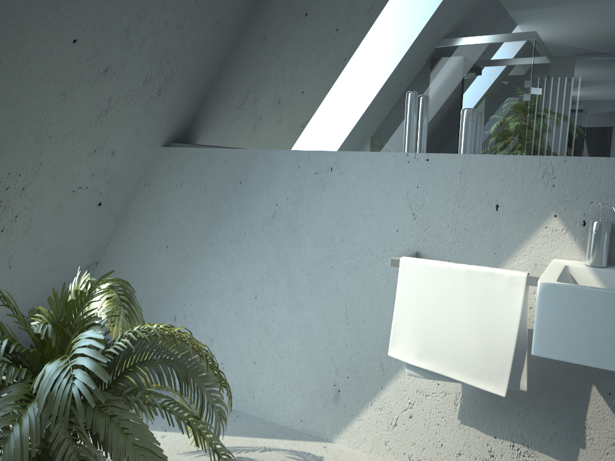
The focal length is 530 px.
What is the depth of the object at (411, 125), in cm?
200.0
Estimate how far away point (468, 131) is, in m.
1.873
